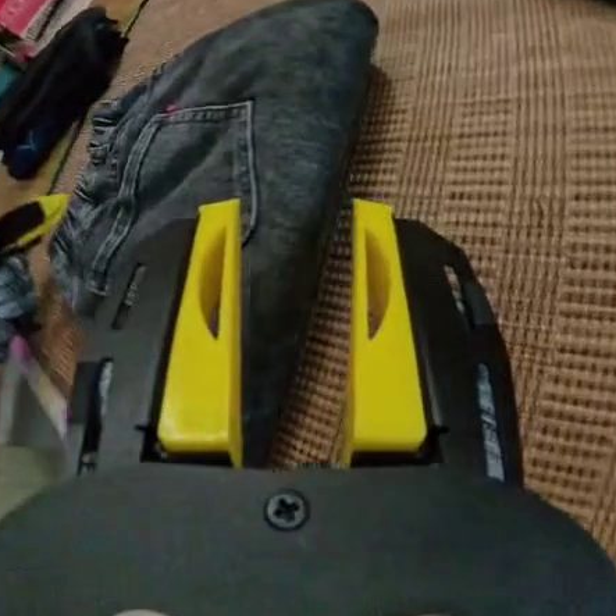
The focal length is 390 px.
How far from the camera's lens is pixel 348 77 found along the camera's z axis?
22.1 cm

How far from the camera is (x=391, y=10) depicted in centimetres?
25.9

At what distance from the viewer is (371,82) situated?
259 mm

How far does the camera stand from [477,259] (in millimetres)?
197

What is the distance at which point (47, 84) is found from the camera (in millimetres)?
598

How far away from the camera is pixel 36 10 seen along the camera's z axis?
1.720 m

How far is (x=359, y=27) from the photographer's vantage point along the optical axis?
22.1 cm

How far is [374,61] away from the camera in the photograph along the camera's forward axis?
0.855ft

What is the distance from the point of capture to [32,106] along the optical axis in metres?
0.622
